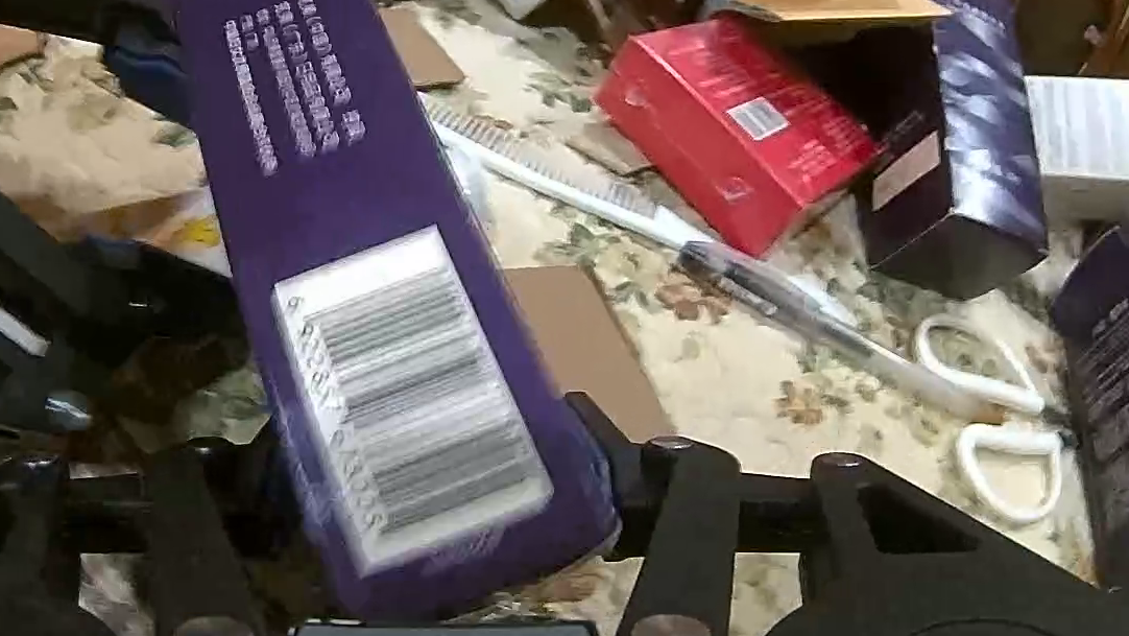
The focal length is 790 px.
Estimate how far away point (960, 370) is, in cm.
24.7
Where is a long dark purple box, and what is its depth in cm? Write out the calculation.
Pixel: (325, 164)
Endpoints: (248, 328), (475, 223)
Apparent size = sqrt((475 - 248)^2 + (328 - 223)^2) = 250 px
Real size ≈ 3.2 cm
Depth = focal length * real size / apparent size = 790 * 3.2 / 250 = 10.1 cm
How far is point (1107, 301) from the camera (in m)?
0.24
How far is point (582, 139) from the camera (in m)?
0.28
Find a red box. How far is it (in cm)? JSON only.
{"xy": [753, 145], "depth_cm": 24.9}
